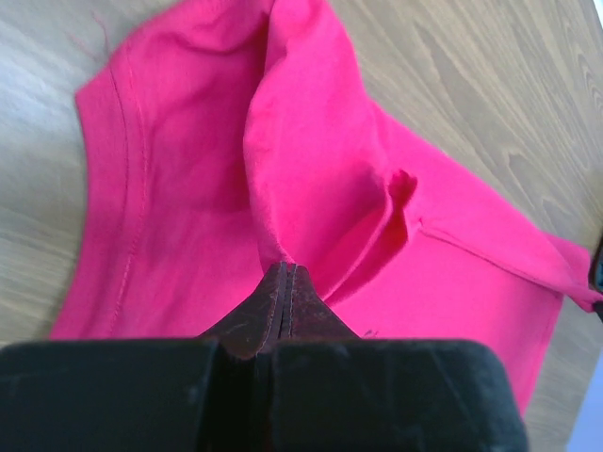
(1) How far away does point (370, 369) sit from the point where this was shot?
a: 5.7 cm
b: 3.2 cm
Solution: b
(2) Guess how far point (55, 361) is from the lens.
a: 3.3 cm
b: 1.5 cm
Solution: a
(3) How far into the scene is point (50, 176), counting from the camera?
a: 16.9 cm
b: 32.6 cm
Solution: a
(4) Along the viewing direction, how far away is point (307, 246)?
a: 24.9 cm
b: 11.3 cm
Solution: a
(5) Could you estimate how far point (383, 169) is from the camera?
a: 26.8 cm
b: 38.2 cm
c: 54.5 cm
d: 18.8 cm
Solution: a
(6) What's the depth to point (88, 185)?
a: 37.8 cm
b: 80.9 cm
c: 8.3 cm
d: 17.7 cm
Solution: d
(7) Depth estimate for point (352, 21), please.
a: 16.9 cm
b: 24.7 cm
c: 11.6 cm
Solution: b
